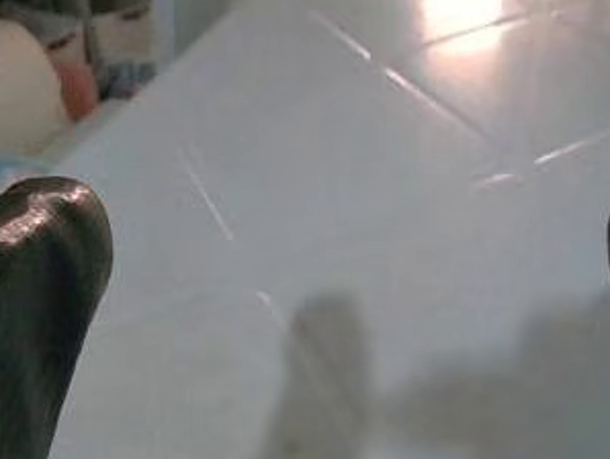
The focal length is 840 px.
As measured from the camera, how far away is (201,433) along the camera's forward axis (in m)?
0.207

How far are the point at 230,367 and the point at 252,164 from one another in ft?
0.354

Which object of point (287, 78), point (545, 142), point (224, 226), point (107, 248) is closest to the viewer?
point (107, 248)

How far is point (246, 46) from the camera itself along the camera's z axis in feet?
1.363

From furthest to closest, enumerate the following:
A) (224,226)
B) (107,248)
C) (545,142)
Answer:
(545,142), (224,226), (107,248)

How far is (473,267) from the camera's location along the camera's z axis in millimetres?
256

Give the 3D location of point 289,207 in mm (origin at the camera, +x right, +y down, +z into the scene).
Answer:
(-5, -8, 287)

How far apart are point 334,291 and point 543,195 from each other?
0.290 feet

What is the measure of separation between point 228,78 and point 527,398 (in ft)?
0.741

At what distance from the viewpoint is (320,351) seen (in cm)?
22.8

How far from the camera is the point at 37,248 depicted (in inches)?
3.28

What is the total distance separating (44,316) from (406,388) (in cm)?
14.6

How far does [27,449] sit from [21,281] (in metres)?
0.016

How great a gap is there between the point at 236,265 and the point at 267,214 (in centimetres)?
2.9

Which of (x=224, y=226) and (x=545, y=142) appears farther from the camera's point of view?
(x=545, y=142)

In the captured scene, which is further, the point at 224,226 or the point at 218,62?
the point at 218,62

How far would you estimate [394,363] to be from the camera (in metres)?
0.223

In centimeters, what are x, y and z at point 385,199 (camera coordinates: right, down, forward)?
(2.8, -1.1, 29.0)

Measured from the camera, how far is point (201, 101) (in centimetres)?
36.4

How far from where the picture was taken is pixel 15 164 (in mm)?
1067

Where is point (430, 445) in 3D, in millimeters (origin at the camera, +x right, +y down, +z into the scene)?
(30, 51, 201)

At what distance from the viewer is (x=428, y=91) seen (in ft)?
1.186

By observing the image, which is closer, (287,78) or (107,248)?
(107,248)
